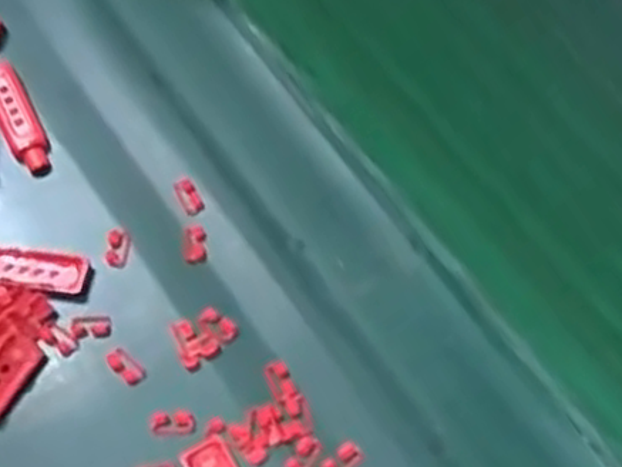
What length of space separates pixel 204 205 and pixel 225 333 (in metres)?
0.058

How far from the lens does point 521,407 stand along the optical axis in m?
0.364

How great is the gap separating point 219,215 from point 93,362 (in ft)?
0.252

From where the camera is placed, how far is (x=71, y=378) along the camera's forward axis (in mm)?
375

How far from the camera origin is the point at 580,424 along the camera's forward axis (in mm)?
362

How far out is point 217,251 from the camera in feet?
1.294

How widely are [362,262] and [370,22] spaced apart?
152mm

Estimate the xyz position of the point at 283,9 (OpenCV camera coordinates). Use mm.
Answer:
(-13, -107, 478)

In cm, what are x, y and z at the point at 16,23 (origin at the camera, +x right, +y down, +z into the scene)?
(-13.3, -9.5, 45.7)

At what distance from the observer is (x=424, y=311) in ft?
1.256

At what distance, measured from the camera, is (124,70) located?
42.8cm

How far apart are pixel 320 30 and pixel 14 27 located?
141 millimetres

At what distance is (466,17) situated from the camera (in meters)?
0.509

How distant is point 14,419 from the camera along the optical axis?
0.369 m

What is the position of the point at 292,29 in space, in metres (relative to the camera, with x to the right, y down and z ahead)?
(-0.009, -0.098, 0.477)

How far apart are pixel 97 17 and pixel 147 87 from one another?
0.046 m

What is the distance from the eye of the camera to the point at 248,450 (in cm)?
35.3
